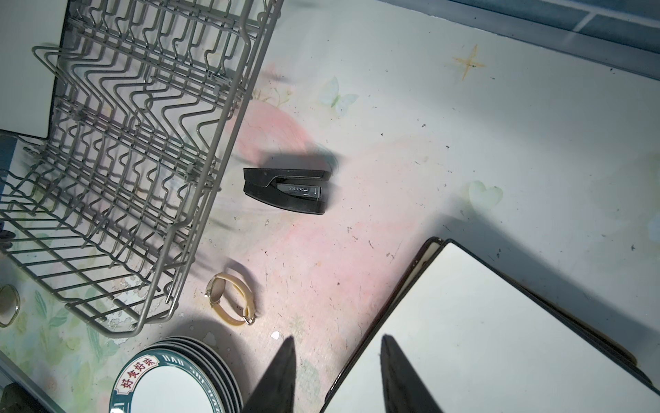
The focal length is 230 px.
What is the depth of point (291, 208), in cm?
26.5
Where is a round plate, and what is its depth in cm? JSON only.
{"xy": [159, 373], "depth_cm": 30.1}
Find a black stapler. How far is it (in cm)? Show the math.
Location: (289, 190)
Edges: (243, 188), (321, 192)
Apparent size = √((321 − 243)² + (192 − 188)²) = 78 px
Real size ≈ 9.5 cm
Depth = focal length × real size / apparent size = 230 × 9.5 / 78 = 28.0 cm
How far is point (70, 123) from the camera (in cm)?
36.6
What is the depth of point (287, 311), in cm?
29.5
